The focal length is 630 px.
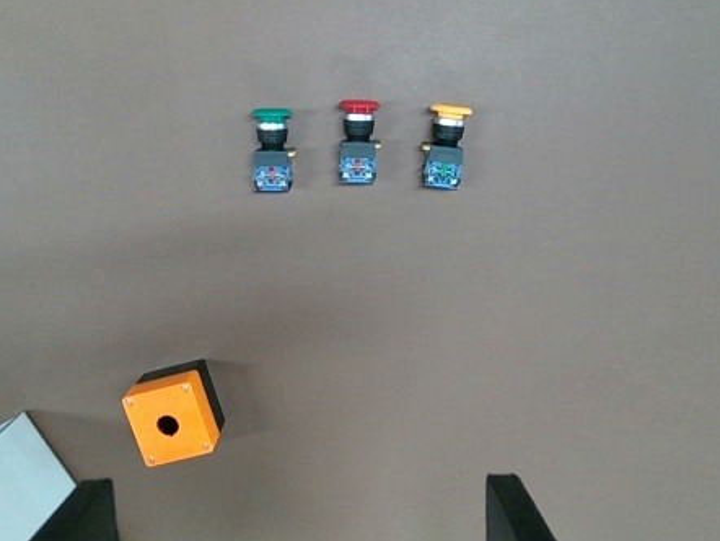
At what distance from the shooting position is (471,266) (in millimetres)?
646

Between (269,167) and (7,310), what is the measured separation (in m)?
0.33

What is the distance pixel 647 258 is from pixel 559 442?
21.8 centimetres

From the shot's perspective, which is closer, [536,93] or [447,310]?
[536,93]

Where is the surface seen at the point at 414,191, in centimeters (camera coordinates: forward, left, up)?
(62.7, -5.4, 7.9)

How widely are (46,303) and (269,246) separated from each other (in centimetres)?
24.6

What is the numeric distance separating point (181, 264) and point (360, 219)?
190mm

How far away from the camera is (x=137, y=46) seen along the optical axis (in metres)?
0.59

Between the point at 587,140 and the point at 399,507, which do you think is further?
the point at 399,507

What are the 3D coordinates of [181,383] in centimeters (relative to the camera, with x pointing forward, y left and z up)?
(60.7, 17.3, -10.9)

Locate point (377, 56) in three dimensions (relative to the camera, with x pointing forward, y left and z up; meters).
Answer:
(0.596, -0.016, 0.204)

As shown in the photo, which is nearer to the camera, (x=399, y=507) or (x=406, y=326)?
(x=406, y=326)

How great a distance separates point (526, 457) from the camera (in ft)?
2.29

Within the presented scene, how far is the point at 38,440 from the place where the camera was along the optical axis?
0.67 m

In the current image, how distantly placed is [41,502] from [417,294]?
0.44 metres

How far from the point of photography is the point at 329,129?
0.61 metres

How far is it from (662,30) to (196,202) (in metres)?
0.48

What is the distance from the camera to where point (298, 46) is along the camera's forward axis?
593 millimetres

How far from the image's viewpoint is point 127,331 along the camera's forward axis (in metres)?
0.66

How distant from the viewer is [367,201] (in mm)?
630

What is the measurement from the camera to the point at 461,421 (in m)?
0.69
